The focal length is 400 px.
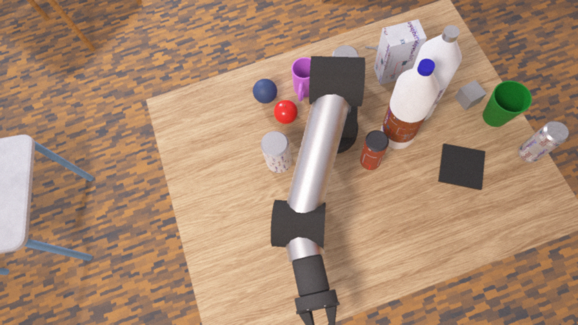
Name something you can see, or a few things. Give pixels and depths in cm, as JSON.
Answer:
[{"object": "block", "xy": [470, 95], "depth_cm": 102.6}, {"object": "ball", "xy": [264, 91], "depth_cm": 105.5}, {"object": "can", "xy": [543, 141], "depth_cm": 90.3}, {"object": "tile", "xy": [462, 166], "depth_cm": 100.3}]

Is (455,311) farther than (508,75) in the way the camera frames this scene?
No

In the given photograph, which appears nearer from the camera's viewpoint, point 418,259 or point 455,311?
point 418,259

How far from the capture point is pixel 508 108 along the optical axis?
3.391 feet

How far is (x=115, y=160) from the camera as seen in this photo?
1970 millimetres

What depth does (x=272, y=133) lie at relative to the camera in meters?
0.945

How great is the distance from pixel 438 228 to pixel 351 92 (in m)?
0.415

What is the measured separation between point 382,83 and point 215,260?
640 millimetres

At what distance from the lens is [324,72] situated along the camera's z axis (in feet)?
2.569

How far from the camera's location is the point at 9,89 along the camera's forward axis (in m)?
2.160

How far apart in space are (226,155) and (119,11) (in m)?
1.690

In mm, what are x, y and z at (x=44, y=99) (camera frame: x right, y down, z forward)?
(-1287, -331, 2122)

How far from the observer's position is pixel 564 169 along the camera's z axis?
179.9cm

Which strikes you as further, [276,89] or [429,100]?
[276,89]

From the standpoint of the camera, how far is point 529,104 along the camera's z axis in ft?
3.104

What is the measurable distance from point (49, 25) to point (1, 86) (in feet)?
1.424

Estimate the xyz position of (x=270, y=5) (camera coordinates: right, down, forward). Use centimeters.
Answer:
(-10.2, -86.9, 223.5)

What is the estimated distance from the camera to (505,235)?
3.105 ft
